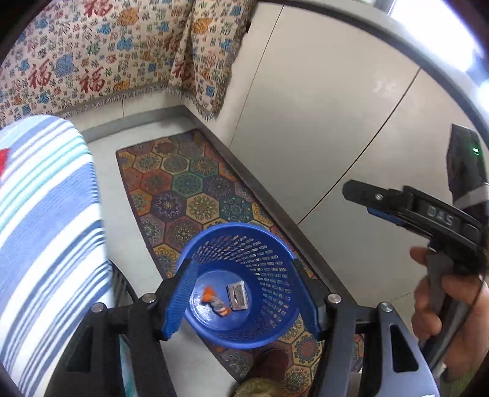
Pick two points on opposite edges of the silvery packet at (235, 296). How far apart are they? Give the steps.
Actual size: about 5.5 cm
Edges: (228, 298), (247, 294)
Size in pixels = sqrt((247 - 228)^2 + (298 - 294)^2) = 19 px
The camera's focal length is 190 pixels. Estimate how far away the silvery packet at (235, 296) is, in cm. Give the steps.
Distance = focal length * actual size / size in pixels = 190 * 5.5 / 19 = 55.0 cm
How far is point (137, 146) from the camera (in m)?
0.771
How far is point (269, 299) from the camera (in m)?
0.451
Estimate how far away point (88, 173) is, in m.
0.132
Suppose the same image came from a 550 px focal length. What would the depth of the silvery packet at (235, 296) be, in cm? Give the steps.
Distance = focal length * actual size / size in pixels = 550 * 5.5 / 19 = 159.2 cm
